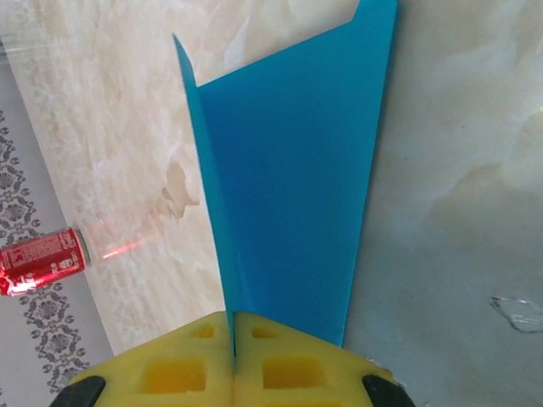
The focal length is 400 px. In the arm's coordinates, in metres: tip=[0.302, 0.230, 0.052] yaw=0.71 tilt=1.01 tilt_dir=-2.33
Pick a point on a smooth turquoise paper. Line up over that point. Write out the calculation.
Smooth turquoise paper: at (284, 125)
Spot straight below the gripper: (353, 267)
Offset right in the picture ≈ -0.029 m
Offset up in the picture ≈ 0.033 m
Picture right, in the arm's axes = (cos(yaw), sin(yaw)) = (cos(0.71), sin(0.71)) = (0.758, 0.652)
Picture up, in the arm's axes = (-sin(yaw), cos(yaw)) = (-0.652, 0.758)
Move = offset right · picture right + offset up · picture up = -0.029 · (0.758, 0.652) + 0.033 · (-0.652, 0.758) = (-0.043, 0.006) m
Goal = tip + move = (0.302, 0.230) + (-0.043, 0.006) = (0.259, 0.236) m
Length of the move = √((-0.043)² + 0.006²) = 0.043 m
Already lined up (within 0.02 m)? 0.043 ≥ 0.02, so no
